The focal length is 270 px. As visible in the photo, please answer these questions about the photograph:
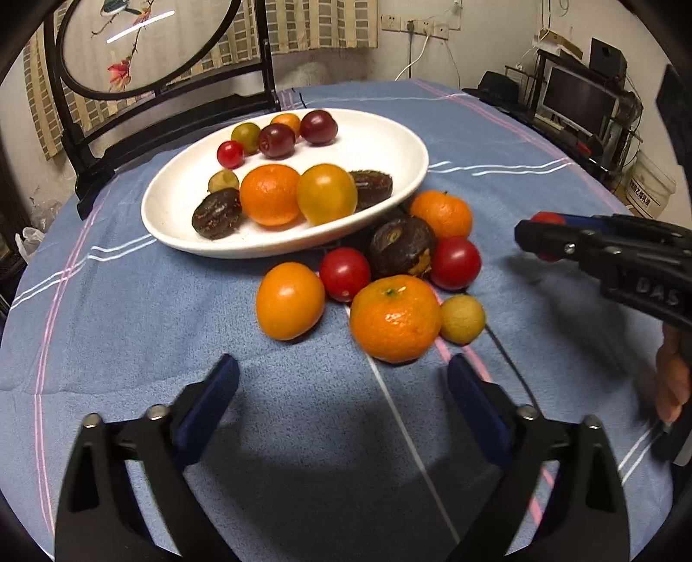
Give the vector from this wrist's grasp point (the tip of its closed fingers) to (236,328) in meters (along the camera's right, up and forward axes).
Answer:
(-0.059, 0.010, 0.009)

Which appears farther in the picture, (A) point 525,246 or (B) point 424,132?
(B) point 424,132

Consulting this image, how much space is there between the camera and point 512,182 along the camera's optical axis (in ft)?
0.763

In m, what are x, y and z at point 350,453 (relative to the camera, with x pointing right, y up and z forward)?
(0.004, -0.074, 0.100)

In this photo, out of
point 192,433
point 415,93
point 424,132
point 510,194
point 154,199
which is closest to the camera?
point 192,433

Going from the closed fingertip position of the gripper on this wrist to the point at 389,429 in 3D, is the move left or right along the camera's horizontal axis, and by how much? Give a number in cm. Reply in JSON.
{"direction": "right", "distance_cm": 2.2}

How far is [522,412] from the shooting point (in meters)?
0.063

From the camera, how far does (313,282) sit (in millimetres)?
125

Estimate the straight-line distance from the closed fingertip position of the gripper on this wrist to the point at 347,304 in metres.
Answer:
0.029

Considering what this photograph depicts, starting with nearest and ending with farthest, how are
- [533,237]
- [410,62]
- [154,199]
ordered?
[533,237] < [154,199] < [410,62]

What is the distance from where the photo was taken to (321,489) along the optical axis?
8.9cm

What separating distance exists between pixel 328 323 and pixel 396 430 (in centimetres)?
6.6

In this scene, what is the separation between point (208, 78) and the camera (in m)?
0.261

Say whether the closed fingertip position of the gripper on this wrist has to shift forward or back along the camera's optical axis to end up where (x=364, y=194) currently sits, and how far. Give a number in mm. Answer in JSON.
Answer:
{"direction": "forward", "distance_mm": 37}

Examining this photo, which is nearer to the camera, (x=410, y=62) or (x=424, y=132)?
(x=424, y=132)

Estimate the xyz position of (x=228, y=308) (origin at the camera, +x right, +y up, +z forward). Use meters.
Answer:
(-0.068, -0.014, 0.147)

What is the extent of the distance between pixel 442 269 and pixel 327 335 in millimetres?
71

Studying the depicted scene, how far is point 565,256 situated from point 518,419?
3.52 inches

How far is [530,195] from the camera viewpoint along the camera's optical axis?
219 mm

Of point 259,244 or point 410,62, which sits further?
point 410,62

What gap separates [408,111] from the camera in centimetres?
37.0

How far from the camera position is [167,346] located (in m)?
0.131

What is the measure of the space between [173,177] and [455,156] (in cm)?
30.9

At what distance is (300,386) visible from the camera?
0.120 m

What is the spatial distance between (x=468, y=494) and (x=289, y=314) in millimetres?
121

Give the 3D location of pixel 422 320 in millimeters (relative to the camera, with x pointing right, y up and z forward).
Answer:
(35, -15, 110)

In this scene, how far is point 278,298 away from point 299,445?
6.9 cm
